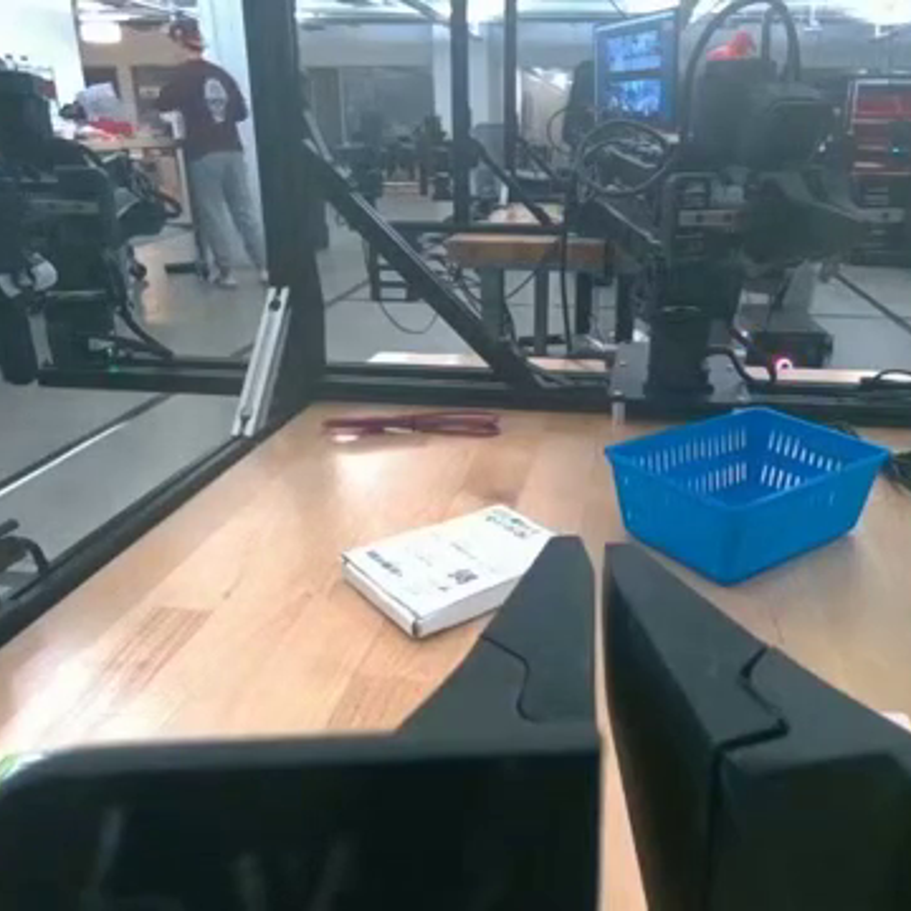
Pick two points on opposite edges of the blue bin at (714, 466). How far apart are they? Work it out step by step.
Actual size: about 16.8 cm
Edges: (628, 526), (886, 455)
Size in the image = sqrt((886 - 628)^2 + (526 - 455)^2) = 268 px
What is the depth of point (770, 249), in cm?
55.9
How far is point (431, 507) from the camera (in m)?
0.572
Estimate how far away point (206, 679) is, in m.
0.385
